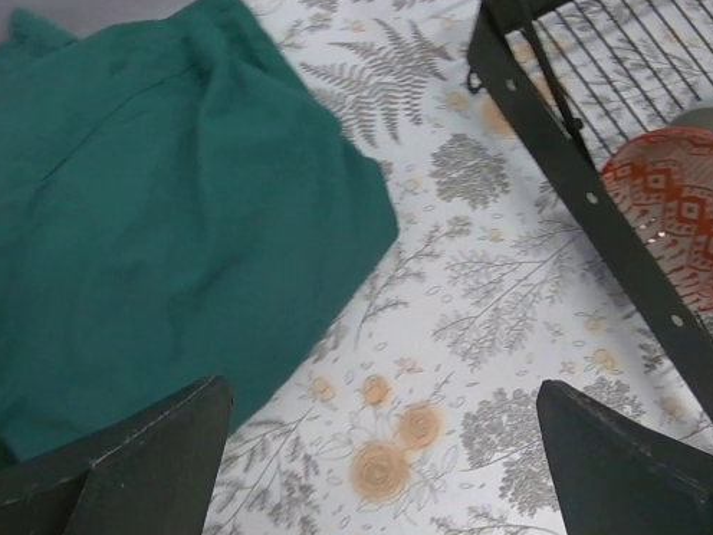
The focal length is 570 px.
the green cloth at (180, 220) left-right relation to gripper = left
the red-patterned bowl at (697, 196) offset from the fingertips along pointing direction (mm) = 223
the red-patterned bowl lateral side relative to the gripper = right
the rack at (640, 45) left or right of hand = right
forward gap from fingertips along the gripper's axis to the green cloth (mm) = 198
